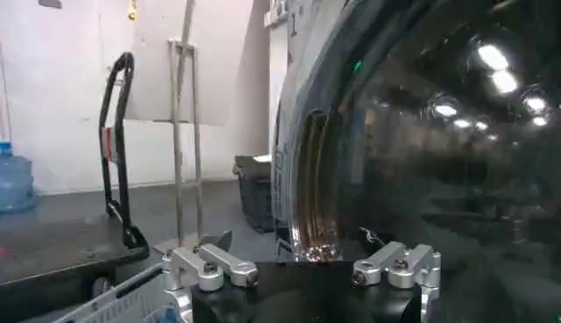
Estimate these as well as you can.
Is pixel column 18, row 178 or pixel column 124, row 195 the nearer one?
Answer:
pixel column 124, row 195
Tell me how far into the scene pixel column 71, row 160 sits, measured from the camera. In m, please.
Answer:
approx. 2.55m
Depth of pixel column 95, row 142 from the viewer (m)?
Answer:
approx. 2.64m
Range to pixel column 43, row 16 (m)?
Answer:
approx. 2.33m
